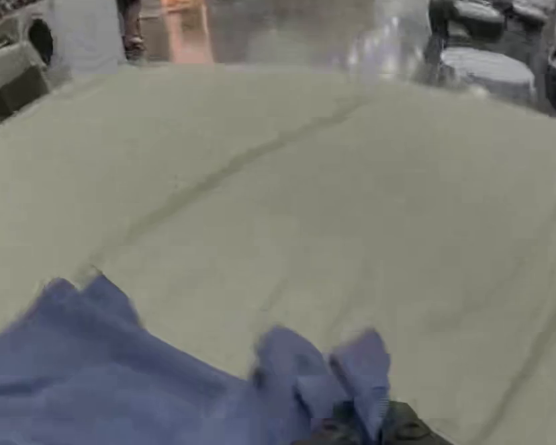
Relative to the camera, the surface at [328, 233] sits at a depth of 43 cm.
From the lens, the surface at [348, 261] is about 40 cm away.
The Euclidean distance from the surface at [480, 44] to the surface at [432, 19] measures 50 cm.
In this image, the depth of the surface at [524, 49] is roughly 287 cm.
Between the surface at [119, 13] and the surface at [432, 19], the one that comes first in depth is the surface at [119, 13].
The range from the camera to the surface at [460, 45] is 288 cm.
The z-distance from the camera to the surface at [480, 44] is 281 cm.
